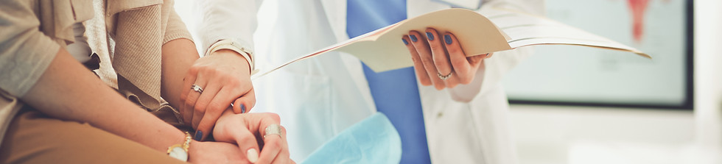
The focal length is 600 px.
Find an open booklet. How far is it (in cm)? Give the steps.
Location: (468, 34)
Opposite edges: (256, 76), (647, 55)
Apparent size = √((647 - 256)² + (76 - 55)²) = 392 px
True size ≈ 40.0 cm
Depth = focal length · true size / apparent size = 600 · 40.0 / 392 = 61.2 cm
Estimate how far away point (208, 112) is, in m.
0.550
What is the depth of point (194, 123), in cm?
56.4
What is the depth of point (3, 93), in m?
0.423
